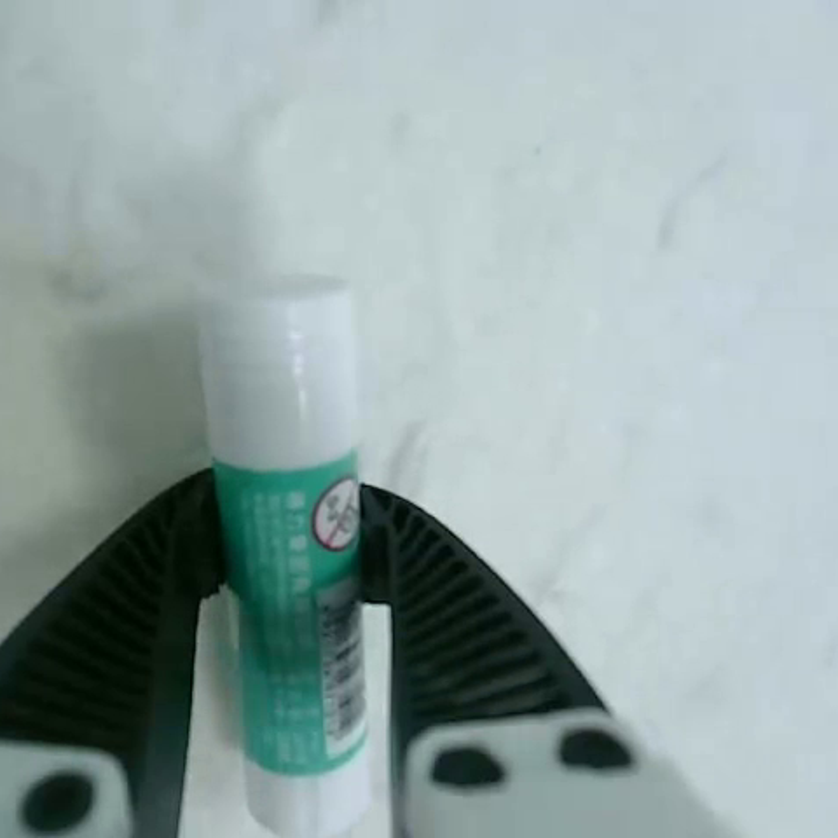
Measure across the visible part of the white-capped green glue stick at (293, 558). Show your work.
Actual size ≈ 2.1 cm
Edge pixels: (227, 562), (357, 556)
Size in pixels = √((357 - 227)² + (562 - 556)²) = 130 px
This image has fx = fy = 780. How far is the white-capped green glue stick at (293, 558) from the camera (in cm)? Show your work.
Distance = focal length × actual size / size in pixels = 780 × 2.1 / 130 = 12.6 cm
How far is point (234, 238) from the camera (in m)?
0.136
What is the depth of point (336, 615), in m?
0.124
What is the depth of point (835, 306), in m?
0.158
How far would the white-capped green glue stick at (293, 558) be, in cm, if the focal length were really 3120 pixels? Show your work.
Distance = focal length × actual size / size in pixels = 3120 × 2.1 / 130 = 50.4 cm
